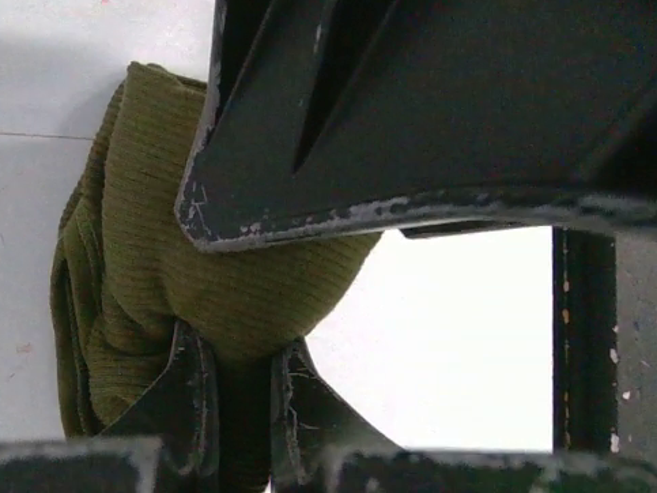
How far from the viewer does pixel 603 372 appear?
25.9cm

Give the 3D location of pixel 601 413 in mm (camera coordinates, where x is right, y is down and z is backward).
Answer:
(114, 71, -258)

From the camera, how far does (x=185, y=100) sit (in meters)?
0.124

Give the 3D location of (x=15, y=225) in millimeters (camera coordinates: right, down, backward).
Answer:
(-79, -5, -139)

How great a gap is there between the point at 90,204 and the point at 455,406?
5.66 inches

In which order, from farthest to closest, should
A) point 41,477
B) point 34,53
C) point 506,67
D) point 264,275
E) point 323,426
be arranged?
1. point 34,53
2. point 264,275
3. point 323,426
4. point 506,67
5. point 41,477

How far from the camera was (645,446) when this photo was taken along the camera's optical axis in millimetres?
265

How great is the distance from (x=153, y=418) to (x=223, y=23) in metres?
0.063

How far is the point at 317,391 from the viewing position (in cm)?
9.9

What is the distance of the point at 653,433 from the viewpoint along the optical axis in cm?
26.8

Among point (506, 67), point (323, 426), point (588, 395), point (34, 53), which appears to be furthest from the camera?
point (588, 395)

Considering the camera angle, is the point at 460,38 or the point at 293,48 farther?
the point at 293,48

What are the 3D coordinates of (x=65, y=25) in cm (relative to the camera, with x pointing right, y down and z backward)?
(-6.9, -5.8, -14.8)

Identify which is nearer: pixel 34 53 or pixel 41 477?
pixel 41 477

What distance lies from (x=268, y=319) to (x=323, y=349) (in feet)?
0.214

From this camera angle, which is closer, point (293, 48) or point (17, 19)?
point (293, 48)

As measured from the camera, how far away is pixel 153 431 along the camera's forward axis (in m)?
0.079

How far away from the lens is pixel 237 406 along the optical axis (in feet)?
0.393

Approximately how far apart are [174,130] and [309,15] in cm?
4.9

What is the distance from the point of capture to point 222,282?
0.397 feet

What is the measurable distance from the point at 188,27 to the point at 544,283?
0.539 ft

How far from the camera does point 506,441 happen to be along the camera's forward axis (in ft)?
0.741

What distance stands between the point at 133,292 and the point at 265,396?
0.122 ft
